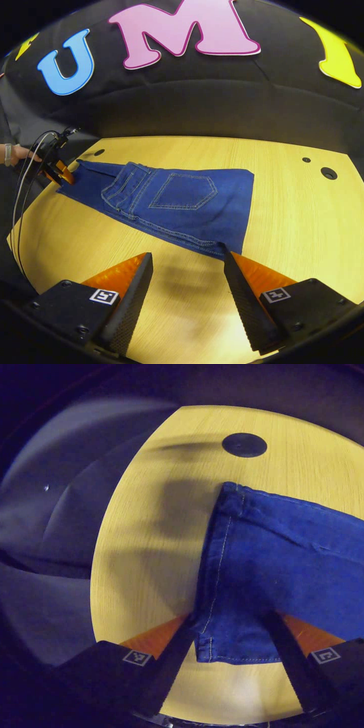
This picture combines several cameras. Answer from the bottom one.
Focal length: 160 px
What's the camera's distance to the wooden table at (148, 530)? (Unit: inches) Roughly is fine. approximately 7 in
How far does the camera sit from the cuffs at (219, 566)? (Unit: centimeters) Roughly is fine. approximately 15 cm
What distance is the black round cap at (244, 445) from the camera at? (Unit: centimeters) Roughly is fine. approximately 16 cm
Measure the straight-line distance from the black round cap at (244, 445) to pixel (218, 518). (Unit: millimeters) approximately 119 mm
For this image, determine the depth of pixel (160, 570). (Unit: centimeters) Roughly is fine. approximately 16 cm
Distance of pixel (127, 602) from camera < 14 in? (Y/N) Y
